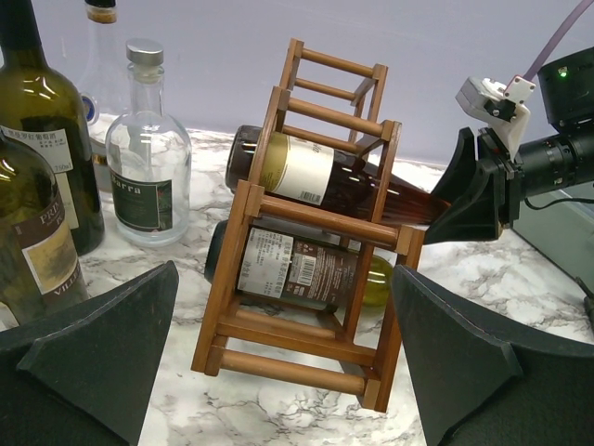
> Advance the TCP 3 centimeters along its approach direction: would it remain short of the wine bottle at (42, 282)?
Yep.
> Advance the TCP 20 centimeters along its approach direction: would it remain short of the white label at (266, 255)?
Nope.
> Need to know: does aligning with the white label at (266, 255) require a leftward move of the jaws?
Yep.
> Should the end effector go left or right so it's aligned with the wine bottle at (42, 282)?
Left.
